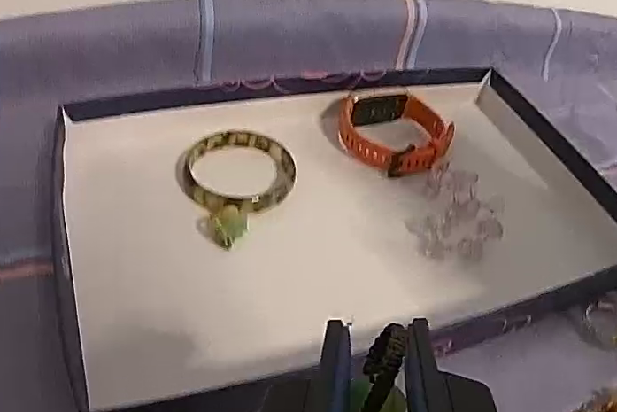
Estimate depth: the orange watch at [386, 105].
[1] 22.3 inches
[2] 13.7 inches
2

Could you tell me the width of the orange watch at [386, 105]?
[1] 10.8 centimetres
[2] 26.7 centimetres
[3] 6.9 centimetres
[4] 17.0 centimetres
3

